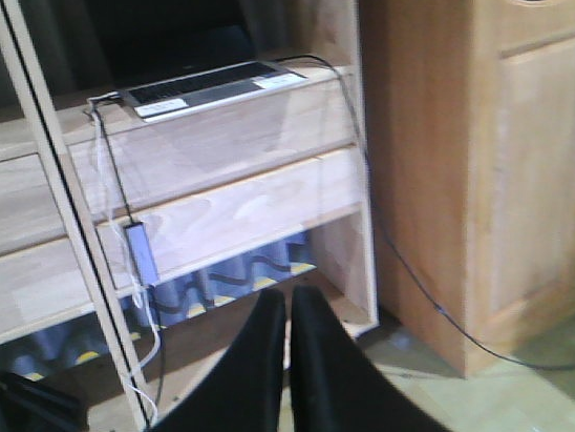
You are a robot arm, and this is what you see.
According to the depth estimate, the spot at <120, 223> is 37.0 inches from the camera.
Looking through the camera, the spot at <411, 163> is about 47.0 inches away.
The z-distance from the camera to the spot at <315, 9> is 43.3 inches.
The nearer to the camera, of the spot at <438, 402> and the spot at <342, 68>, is the spot at <342, 68>.
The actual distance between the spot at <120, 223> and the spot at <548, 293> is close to 41.7 inches.
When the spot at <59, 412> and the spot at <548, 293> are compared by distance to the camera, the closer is the spot at <59, 412>.
